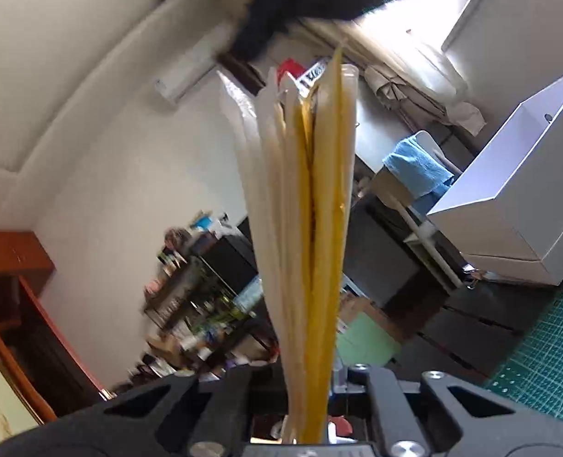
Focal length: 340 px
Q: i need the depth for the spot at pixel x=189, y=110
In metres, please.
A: 2.381 metres.
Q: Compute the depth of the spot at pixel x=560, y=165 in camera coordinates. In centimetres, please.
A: 24.7 centimetres.
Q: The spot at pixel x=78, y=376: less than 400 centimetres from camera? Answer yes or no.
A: Yes.
